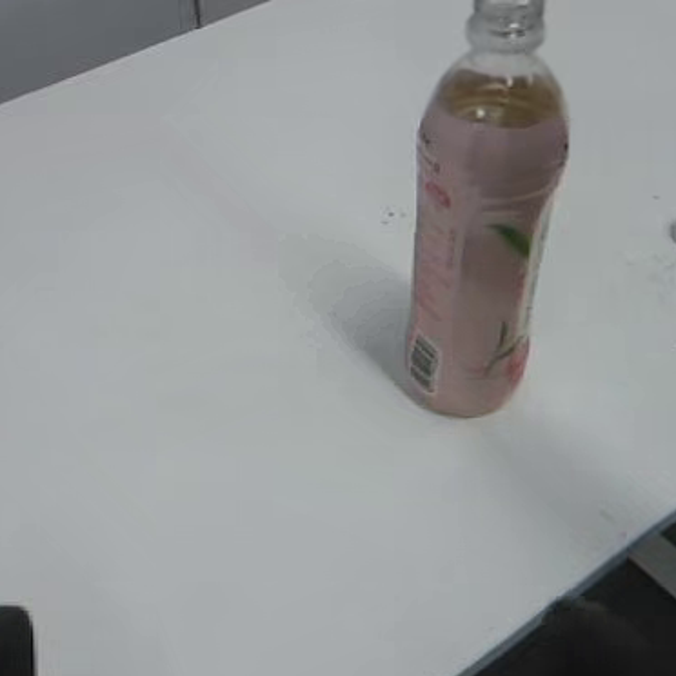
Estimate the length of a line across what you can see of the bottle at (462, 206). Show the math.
Physical size: about 5.6 cm
Endpoints: (416, 204), (549, 211)
Size in pixels = sqrt((549 - 416)^2 + (211 - 204)^2) = 133 px
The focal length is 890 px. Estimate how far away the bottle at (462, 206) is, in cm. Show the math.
Distance = focal length * physical size / size in pixels = 890 * 5.6 / 133 = 37.5 cm
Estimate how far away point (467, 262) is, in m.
0.396
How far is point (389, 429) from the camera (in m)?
0.466
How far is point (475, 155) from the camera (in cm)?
36.0
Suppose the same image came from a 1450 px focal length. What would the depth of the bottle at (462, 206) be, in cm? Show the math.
Distance = focal length * physical size / size in pixels = 1450 * 5.6 / 133 = 61.1 cm
